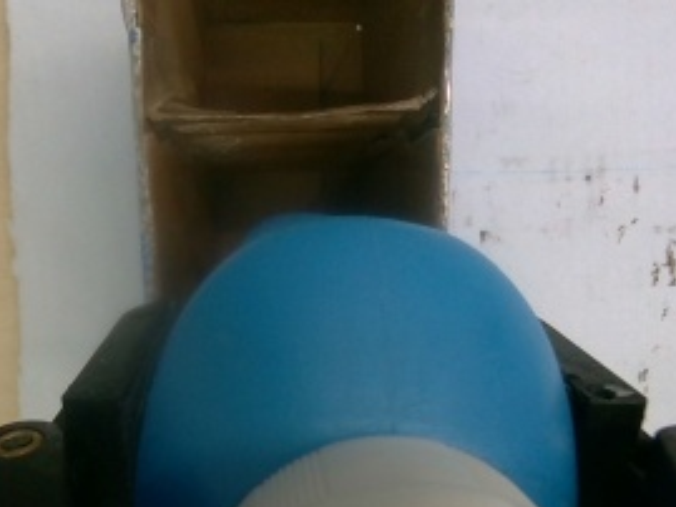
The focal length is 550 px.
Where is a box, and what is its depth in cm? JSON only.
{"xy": [292, 89], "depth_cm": 33.8}
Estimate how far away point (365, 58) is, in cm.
33.0
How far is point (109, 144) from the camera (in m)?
0.350
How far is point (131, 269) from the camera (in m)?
0.358
